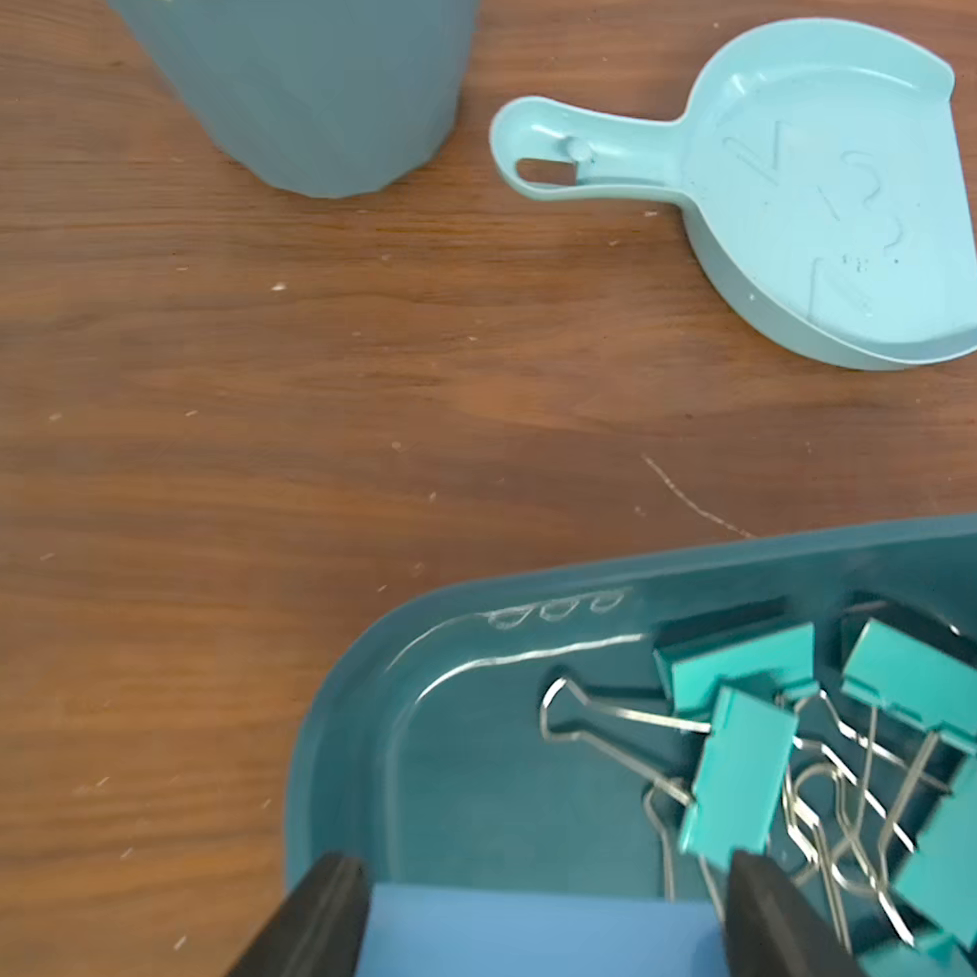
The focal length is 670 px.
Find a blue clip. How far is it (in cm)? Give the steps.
Position in the image: (899, 672)
Edges: (905, 720), (939, 650)
Size in the image = √((939 - 905)² + (720 - 650)²) = 78 px
Actual size ≈ 2.6 cm
Distance from the camera = focal length · actual size / size in the image = 670 · 2.6 / 78 = 22.3 cm
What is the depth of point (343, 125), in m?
0.228
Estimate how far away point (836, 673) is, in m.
0.240
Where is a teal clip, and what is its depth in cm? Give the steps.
Position in the image: (752, 730)
Edges: (697, 769), (780, 792)
Size in the image = √((780 - 697)² + (792 - 769)²) = 86 px
Actual size ≈ 2.7 cm
Distance from the camera = focal length · actual size / size in the image = 670 · 2.7 / 86 = 21.0 cm
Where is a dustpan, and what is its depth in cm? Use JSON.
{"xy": [806, 164], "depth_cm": 28.3}
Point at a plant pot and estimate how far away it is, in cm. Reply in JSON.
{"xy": [306, 39], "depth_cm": 19.1}
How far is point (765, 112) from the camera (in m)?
0.284
